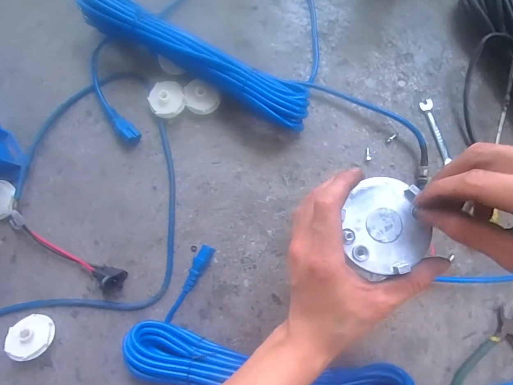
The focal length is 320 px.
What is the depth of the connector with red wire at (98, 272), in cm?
42.4
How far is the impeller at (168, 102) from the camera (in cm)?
47.6
